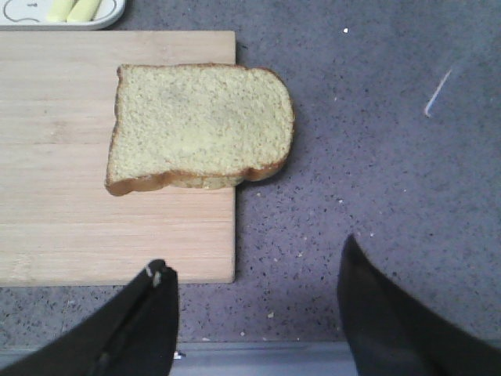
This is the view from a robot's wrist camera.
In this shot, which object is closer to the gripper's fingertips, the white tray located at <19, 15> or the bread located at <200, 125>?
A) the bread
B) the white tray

A)

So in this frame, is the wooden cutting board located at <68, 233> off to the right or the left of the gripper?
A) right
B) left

B)

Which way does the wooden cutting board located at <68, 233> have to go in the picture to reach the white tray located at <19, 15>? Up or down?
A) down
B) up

B)

